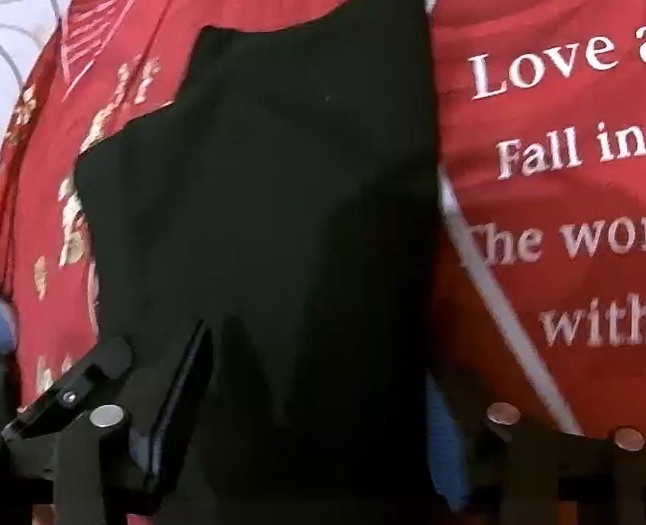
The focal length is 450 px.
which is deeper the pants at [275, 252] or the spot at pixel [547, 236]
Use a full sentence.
In terms of distance to the camera, between the pants at [275, 252] and the spot at pixel [547, 236] the larger belongs to the pants at [275, 252].
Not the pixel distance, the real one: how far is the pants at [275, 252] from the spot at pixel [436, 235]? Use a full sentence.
The Euclidean distance from the pants at [275, 252] to the spot at pixel [436, 235] measures 52 millimetres.
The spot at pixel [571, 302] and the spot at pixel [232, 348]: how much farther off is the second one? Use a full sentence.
The depth gap between the spot at pixel [571, 302] and the farther spot at pixel [232, 348] is 55 millimetres.
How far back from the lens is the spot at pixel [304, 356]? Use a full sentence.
The distance between the camera and the spot at pixel [304, 356] comes out to 132 millimetres.
